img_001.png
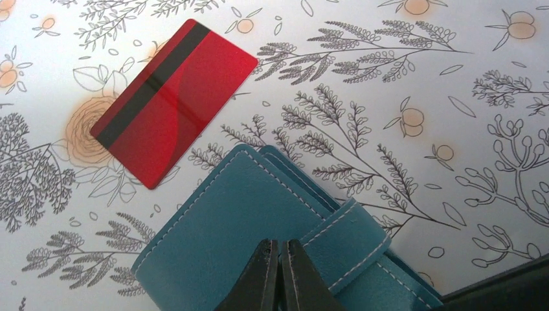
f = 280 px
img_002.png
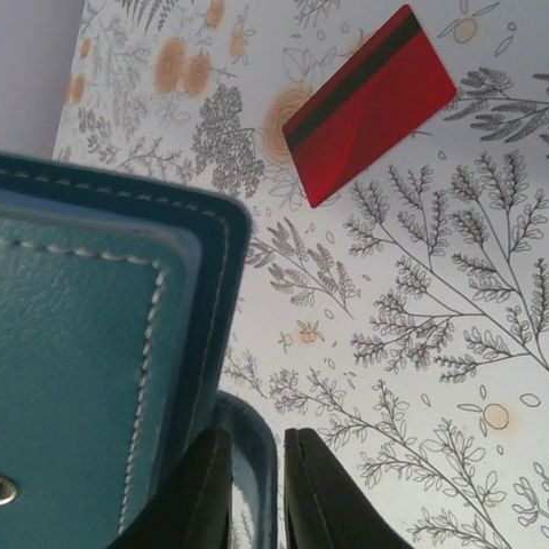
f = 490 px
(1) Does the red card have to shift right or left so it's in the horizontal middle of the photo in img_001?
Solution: right
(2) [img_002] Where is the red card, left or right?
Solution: right
